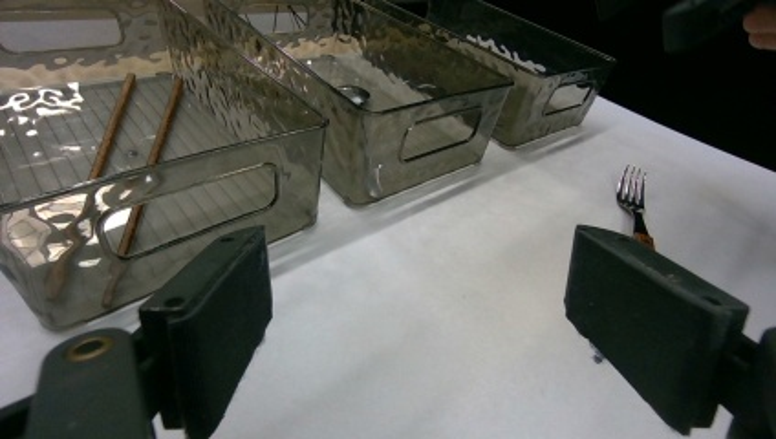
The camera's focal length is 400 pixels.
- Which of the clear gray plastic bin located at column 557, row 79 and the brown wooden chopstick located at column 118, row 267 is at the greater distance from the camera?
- the clear gray plastic bin
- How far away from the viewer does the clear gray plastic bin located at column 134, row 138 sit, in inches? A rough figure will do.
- 12 inches
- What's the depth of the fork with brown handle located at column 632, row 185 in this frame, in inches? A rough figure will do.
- 15 inches
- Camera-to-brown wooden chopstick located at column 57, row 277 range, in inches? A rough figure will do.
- 6 inches
